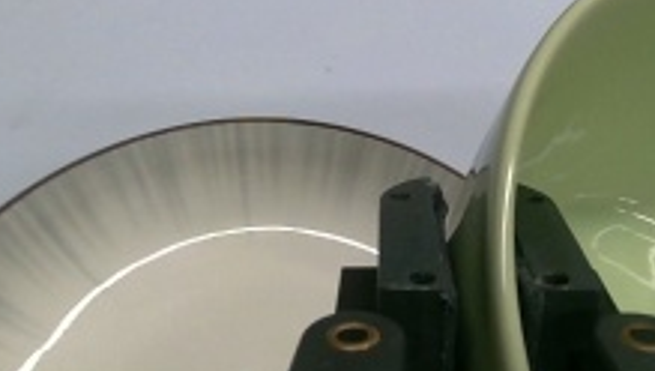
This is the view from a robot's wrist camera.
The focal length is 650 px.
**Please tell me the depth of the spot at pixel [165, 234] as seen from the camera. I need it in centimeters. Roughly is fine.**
20 centimeters

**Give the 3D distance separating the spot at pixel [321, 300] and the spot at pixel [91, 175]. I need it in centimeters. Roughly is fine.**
7 centimeters

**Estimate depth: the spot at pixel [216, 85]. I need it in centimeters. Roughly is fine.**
25 centimeters

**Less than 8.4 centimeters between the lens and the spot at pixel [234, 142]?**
no

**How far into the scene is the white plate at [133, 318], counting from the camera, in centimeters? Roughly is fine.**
19 centimeters

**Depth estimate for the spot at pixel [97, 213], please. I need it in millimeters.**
190 millimeters

